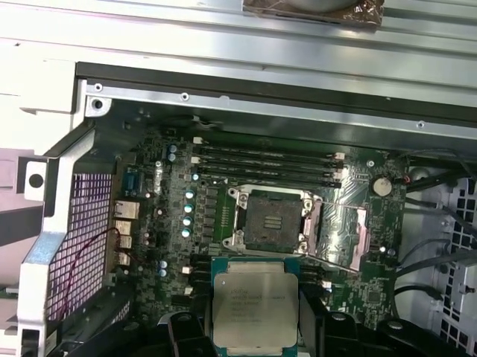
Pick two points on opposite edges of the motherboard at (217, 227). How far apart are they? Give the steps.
Actual size: about 30.2 cm
Endpoints: (114, 222), (399, 238)
Apparent size = sqrt((399 - 114)^2 + (238 - 222)^2) = 285 px
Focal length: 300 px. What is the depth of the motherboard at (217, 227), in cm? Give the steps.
Distance = focal length * actual size / apparent size = 300 * 30.2 / 285 = 31.8 cm
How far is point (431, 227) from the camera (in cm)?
34.0
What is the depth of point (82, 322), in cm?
24.0
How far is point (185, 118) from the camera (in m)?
0.27
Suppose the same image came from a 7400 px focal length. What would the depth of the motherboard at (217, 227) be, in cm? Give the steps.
Distance = focal length * actual size / apparent size = 7400 * 30.2 / 285 = 784.1 cm
